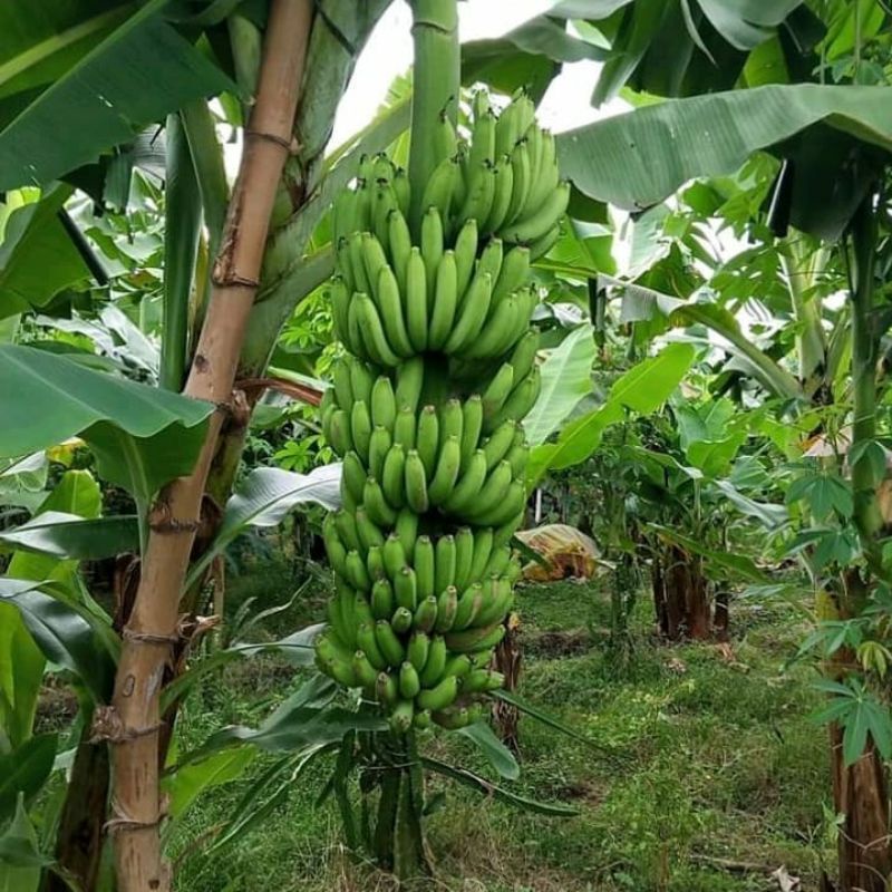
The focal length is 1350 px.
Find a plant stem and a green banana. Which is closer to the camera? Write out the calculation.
Plant stem: pixel (863, 379), depth ≈ 351.7 cm
Green banana: pixel (416, 300), depth ≈ 234.6 cm
Comparison: 234.6 < 351.7
Closer to the camera: green banana
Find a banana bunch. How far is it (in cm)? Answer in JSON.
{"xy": [436, 410], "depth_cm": 237.0}
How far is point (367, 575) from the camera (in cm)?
235.3
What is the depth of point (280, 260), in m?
2.562
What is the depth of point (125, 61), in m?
2.463
